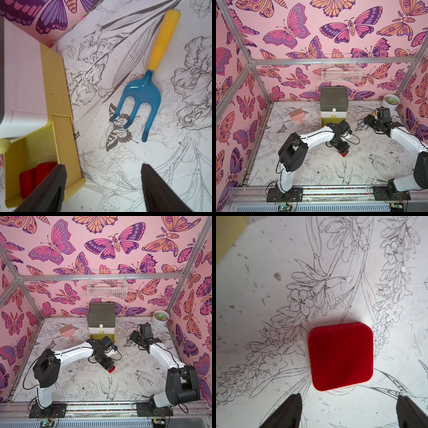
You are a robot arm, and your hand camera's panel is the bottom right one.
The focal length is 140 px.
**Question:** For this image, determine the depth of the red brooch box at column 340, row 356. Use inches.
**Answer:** 4.7 inches

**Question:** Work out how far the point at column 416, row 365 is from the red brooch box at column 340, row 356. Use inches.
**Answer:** 4.4 inches

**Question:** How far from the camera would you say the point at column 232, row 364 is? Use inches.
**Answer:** 5.5 inches

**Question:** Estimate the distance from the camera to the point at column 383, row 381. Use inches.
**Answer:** 6.1 inches

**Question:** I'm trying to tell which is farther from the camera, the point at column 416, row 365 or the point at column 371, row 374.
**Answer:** the point at column 416, row 365

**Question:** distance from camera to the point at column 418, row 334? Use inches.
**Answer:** 5.7 inches

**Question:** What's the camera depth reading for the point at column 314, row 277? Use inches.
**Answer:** 5.0 inches

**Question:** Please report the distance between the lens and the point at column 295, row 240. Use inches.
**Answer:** 4.8 inches

